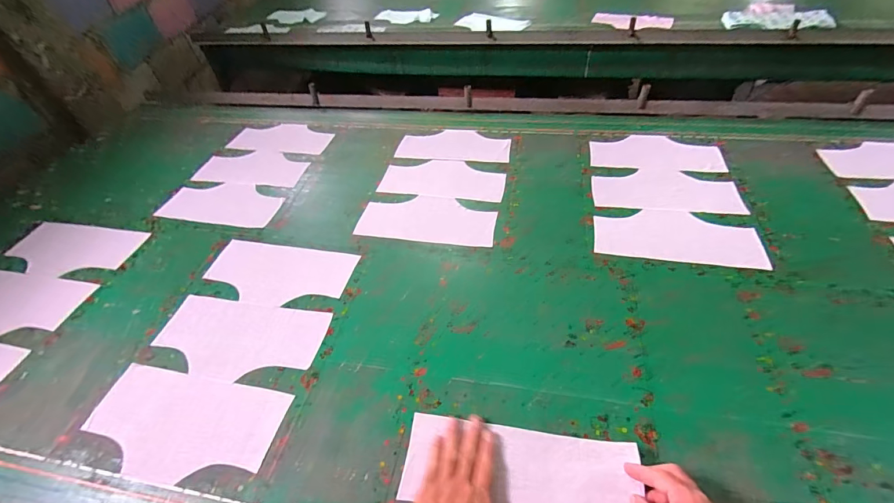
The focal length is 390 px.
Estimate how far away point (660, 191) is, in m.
0.880
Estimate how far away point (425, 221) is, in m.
0.864
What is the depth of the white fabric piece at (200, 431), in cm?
58.1
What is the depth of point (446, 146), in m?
1.069
